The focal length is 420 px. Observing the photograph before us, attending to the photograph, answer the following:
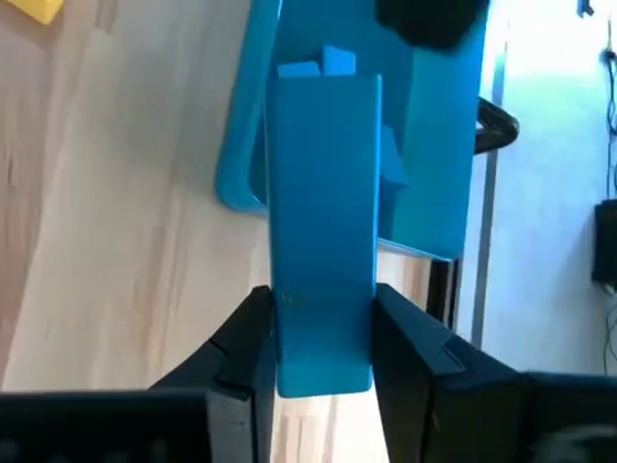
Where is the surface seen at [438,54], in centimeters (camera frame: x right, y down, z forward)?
(11.6, -15.9, 38.3)

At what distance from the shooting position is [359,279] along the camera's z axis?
9.3cm

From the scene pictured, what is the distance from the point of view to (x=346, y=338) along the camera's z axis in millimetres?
96

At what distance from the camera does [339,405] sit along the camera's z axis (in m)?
0.335

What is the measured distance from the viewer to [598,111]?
2.477 metres

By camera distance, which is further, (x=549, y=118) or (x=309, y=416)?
(x=549, y=118)

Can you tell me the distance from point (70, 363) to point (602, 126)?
297.7 cm

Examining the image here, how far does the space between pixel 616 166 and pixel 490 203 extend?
4.140 ft

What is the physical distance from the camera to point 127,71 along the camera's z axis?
251 millimetres

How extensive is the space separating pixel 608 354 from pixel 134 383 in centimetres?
280.2

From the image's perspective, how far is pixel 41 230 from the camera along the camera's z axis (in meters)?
0.221

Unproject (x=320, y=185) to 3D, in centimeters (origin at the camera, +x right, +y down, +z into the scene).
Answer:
(0.2, -1.0, 8.8)

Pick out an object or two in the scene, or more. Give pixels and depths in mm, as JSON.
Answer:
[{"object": "blue bar", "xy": [324, 220], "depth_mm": 90}]

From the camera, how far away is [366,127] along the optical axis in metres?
0.087

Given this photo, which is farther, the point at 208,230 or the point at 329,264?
the point at 208,230

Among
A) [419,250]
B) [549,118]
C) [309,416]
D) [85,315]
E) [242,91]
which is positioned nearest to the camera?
[85,315]

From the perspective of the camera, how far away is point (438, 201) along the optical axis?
34.2 cm

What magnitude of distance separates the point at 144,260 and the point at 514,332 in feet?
6.640
